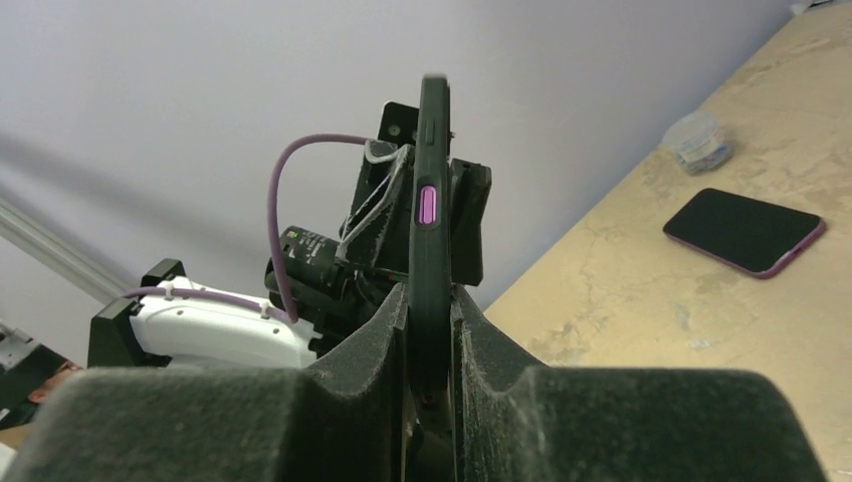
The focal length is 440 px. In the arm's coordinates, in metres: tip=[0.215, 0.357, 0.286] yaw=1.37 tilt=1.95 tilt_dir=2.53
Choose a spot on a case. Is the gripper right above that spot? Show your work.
Case: at (431, 142)
Going straight down, the gripper lands: below the image
Error right in the image ≈ 0.034 m
Error up in the image ≈ 0.016 m
Image right, in the arm's axes = (cos(yaw), sin(yaw)) = (cos(1.37), sin(1.37)) = (0.199, 0.980)
Image up, in the arm's axes = (-sin(yaw), cos(yaw)) = (-0.980, 0.199)
Move = error right × image right + error up × image up = 0.034 × (0.199, 0.980) + 0.016 × (-0.980, 0.199) = (-0.009, 0.037) m
New position = tip + move = (0.215, 0.357) + (-0.009, 0.037) = (0.206, 0.394) m
Length of the move = √((-0.009)² + 0.037²) = 0.038 m
Lined up (within 0.02 m)? 0.038 ≥ 0.02, so no
